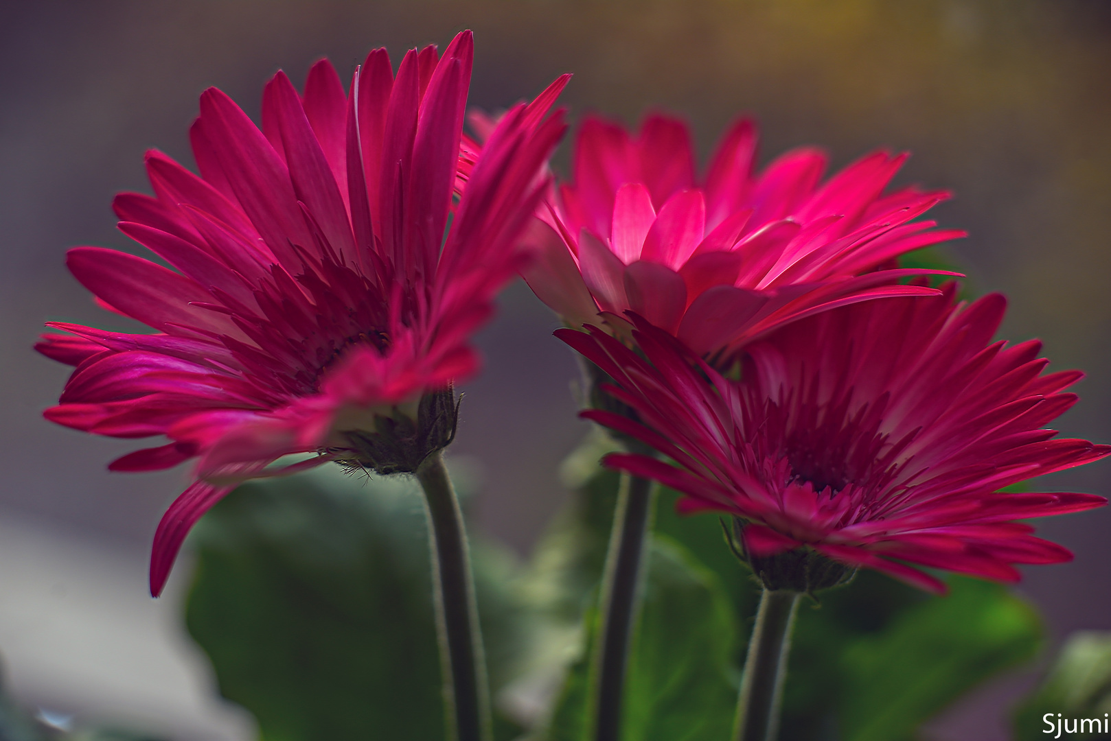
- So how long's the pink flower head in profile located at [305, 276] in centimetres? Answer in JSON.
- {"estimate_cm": 10.0}
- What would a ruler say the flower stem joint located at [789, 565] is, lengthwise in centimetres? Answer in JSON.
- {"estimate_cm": 2.0}
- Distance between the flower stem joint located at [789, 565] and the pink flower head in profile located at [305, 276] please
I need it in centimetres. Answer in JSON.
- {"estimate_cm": 9.8}
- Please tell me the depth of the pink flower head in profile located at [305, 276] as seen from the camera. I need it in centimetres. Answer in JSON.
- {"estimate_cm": 20.4}
